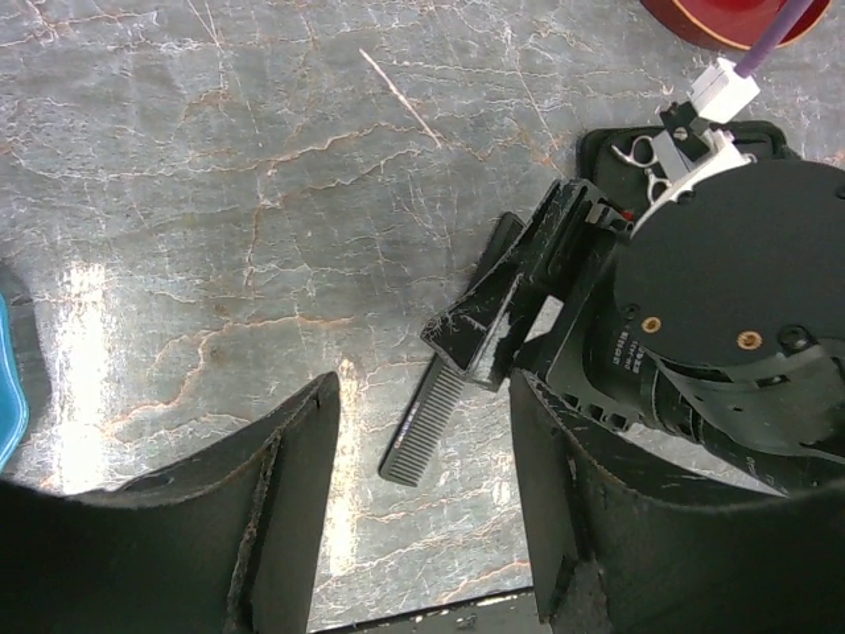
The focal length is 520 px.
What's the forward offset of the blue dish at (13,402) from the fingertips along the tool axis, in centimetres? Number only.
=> 2.8
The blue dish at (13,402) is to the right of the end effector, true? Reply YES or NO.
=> NO
